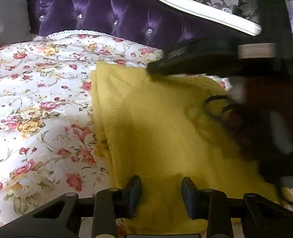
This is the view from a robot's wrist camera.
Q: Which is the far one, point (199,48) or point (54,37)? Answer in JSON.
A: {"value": "point (54,37)"}
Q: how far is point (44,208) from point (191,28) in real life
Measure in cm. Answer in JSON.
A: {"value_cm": 49.6}
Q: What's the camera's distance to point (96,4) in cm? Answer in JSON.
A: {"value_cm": 43.9}
